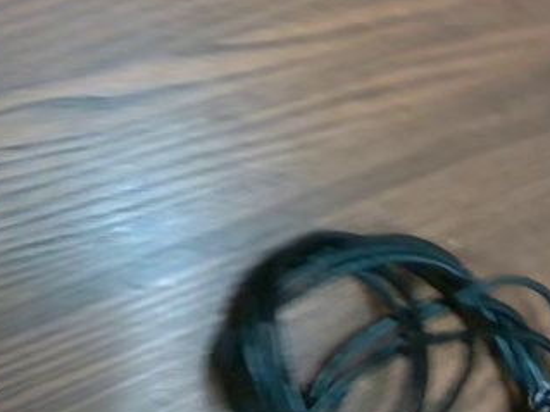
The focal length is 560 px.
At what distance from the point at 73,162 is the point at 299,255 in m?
0.090

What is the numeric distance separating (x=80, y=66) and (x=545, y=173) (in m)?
0.221

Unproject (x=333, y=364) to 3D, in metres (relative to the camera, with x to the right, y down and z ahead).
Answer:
(0.023, 0.062, 0.217)

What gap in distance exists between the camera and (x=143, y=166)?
0.697ft

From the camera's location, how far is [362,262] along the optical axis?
21.9 cm

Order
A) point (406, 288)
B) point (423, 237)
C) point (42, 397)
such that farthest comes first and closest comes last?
point (423, 237) → point (406, 288) → point (42, 397)

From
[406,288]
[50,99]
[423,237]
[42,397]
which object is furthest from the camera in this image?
[423,237]

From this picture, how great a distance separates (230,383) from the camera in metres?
0.189

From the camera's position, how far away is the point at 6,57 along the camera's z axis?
20.3 cm

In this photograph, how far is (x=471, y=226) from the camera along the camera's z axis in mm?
258

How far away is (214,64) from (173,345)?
0.114 metres

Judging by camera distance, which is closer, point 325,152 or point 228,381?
point 228,381

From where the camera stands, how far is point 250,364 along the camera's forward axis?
18.7 cm

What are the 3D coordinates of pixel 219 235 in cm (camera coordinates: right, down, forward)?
(-2.2, 1.2, 21.7)

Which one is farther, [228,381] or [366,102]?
[366,102]

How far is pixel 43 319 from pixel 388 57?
0.185 metres

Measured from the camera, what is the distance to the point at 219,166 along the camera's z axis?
0.223 meters

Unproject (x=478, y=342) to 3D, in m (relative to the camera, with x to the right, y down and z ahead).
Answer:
(0.088, 0.060, 0.245)

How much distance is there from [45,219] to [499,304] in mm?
183

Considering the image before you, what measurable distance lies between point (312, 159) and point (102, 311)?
0.104 m

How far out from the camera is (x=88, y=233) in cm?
20.0

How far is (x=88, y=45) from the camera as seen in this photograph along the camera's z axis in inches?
8.47

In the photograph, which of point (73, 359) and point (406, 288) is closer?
point (73, 359)
